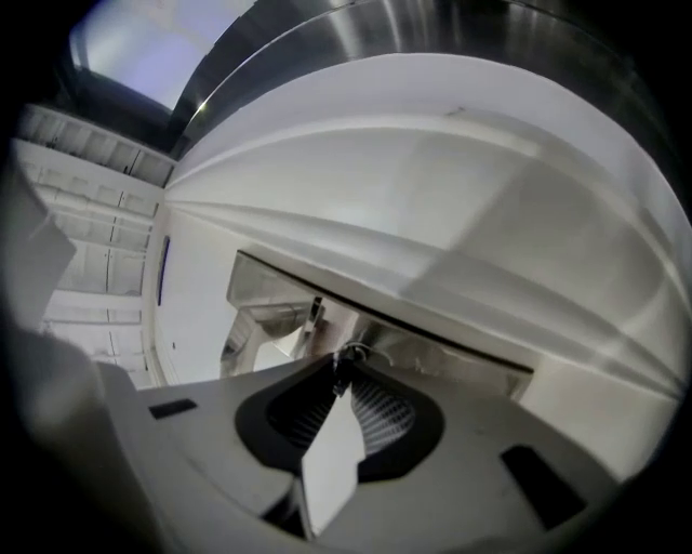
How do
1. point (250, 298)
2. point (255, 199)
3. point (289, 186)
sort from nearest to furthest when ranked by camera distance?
point (289, 186) < point (255, 199) < point (250, 298)

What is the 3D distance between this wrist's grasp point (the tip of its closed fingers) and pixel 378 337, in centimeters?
3.4

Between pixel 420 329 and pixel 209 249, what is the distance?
0.34 meters

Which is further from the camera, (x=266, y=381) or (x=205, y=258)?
(x=205, y=258)

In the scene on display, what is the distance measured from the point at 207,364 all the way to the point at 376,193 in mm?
379

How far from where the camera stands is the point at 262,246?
0.581 feet

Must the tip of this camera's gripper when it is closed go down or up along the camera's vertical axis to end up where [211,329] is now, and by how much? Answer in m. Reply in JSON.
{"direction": "down", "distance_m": 0.041}

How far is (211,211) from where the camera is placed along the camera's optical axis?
192 mm

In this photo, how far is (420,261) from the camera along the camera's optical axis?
0.08m

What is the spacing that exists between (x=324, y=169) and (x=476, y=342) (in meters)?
0.16

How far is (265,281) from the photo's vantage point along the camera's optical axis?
16.3 centimetres

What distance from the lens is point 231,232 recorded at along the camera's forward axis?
164 mm

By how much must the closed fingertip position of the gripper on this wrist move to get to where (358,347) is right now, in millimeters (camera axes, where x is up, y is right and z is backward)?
(-8, 18, -20)

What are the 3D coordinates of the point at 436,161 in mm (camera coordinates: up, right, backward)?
(60, 49, -70)

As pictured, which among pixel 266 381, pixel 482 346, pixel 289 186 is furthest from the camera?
pixel 289 186

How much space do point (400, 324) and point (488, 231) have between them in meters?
0.08

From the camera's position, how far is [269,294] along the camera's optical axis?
0.16 meters

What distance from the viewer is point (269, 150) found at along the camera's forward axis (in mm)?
122

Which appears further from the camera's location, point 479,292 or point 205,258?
point 205,258

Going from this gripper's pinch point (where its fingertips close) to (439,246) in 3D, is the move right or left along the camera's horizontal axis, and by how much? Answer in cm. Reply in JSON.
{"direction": "right", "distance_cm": 5.7}

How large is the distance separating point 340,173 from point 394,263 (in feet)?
0.22

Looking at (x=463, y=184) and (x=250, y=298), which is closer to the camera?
(x=463, y=184)

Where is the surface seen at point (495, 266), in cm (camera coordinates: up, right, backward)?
(0.4, 7.7, -6.5)

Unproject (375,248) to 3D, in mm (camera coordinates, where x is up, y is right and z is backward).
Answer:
(15, 18, -94)

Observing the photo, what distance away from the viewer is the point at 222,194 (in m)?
0.17

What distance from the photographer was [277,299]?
0.501 feet

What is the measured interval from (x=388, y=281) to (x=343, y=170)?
7.7 cm
